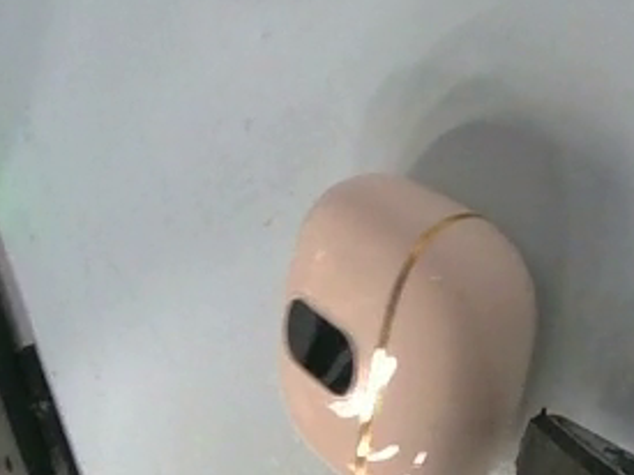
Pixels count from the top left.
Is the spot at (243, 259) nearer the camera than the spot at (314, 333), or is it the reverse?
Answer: The spot at (314, 333)
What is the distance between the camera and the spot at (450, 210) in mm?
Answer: 152 mm
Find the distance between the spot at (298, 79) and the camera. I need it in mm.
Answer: 189 mm
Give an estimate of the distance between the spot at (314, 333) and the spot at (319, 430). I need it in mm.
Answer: 16 mm
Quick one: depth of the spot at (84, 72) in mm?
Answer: 252 mm
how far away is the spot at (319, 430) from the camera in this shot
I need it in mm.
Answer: 161 mm
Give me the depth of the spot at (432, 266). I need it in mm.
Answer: 144 mm
